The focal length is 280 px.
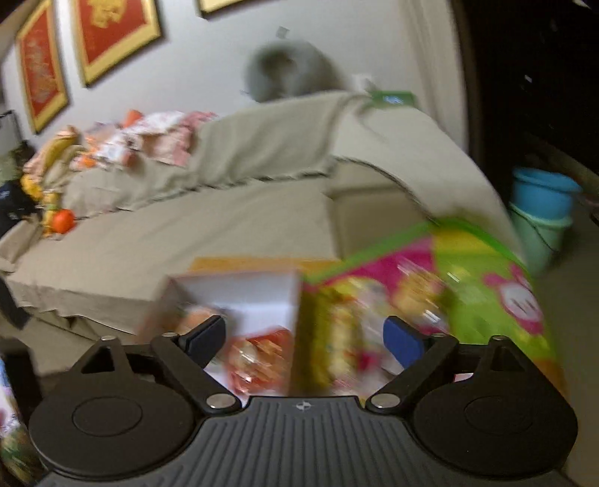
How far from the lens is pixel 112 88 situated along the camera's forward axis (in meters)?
1.085

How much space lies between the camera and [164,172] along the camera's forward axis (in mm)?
1087

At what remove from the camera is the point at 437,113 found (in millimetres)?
624

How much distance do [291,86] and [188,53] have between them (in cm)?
56.4

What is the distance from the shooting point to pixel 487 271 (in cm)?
34.2

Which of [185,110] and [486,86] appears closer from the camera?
[486,86]

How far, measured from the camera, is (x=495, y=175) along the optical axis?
2.245 feet

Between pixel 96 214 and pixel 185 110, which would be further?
pixel 96 214

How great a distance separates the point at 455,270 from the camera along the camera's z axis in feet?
1.180

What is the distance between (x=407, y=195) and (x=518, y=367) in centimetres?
32.9

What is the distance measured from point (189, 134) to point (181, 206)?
0.306 m

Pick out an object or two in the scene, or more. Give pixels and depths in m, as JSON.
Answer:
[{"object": "box", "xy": [240, 289], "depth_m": 0.364}, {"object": "red packet", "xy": [262, 352], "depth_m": 0.296}]

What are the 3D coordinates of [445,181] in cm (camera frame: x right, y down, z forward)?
(19.5, -9.8, 34.1)

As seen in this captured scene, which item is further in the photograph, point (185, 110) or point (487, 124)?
point (185, 110)

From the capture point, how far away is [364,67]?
3.019 ft

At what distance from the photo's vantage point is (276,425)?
4.9 centimetres

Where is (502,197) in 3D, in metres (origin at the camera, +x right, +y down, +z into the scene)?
(0.706, -0.197, 0.797)

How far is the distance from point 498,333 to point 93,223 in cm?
159.8
